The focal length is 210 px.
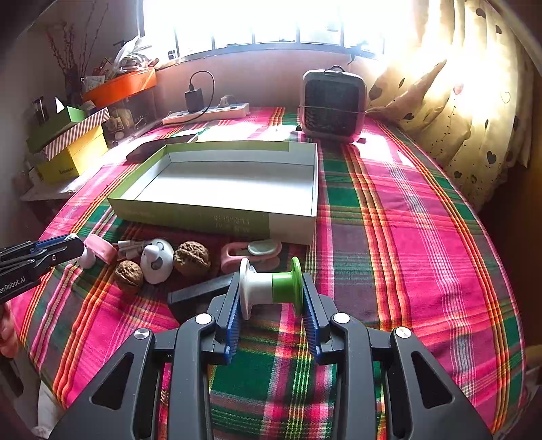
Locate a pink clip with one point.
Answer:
[251,250]

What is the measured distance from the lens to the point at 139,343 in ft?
0.186

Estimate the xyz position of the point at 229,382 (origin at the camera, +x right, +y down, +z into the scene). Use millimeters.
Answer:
(-27, 102, 107)

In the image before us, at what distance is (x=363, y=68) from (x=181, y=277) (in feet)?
2.345

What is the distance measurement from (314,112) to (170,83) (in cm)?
59.8

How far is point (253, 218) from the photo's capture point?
0.567 feet

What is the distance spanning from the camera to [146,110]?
568mm

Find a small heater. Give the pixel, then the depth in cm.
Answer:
[332,105], 30.0 cm

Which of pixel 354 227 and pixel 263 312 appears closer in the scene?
pixel 263 312

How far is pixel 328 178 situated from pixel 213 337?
0.793 feet

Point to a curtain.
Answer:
[474, 101]

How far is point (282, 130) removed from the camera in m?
0.396

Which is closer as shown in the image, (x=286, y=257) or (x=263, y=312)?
(x=263, y=312)

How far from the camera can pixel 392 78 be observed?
40.7 centimetres

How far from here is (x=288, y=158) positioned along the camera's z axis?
0.282 m

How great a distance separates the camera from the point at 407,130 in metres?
0.488

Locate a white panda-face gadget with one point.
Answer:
[156,260]

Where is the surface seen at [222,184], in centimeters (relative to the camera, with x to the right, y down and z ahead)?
(-6.1, -5.5, 25.9)

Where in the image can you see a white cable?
(130, 246)

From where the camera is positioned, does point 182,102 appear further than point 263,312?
Yes

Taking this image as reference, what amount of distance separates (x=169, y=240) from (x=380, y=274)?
0.674ft

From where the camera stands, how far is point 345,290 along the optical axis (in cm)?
15.3

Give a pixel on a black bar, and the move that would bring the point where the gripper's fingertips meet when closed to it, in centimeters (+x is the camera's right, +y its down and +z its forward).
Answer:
(199,291), offset (-4.8, 0.7, -0.1)
